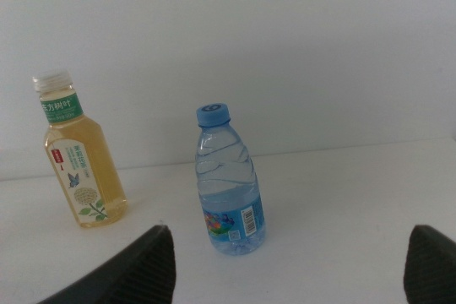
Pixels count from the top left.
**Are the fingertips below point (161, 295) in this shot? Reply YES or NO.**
NO

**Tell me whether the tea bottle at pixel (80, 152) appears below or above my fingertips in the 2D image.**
above

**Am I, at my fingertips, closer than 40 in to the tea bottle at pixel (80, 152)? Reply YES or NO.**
YES

